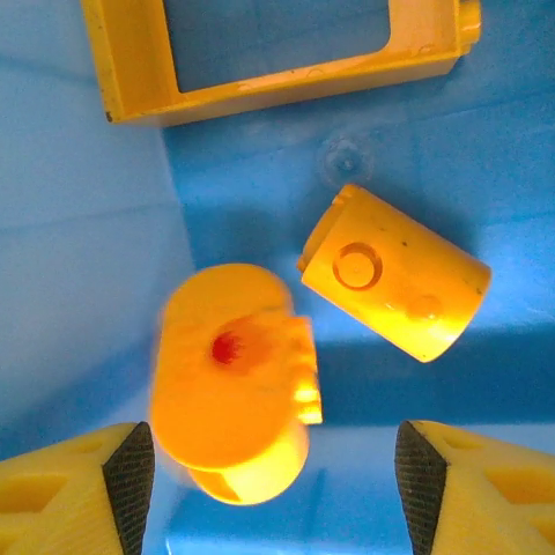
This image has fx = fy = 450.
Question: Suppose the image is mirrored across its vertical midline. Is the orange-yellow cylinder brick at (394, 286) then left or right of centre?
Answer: left

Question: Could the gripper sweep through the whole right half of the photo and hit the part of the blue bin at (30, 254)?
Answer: no

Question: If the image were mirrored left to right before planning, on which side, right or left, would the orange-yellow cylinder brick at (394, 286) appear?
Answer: left

